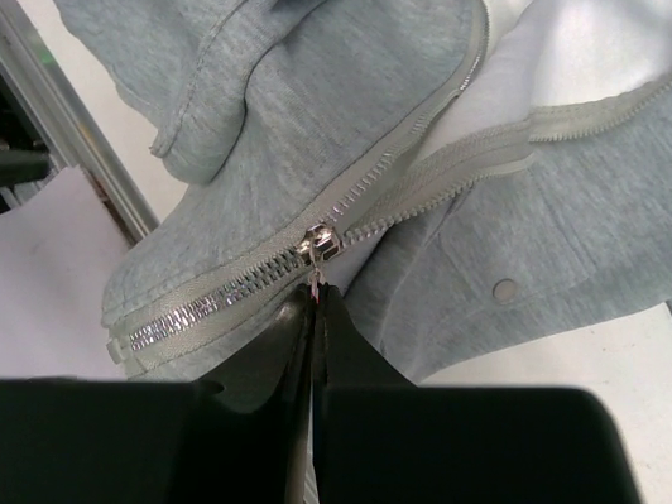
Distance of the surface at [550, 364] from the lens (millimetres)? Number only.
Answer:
349
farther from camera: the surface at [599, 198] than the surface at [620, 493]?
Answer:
yes
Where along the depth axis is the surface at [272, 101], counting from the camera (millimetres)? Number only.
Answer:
246
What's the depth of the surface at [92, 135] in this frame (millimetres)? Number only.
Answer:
429
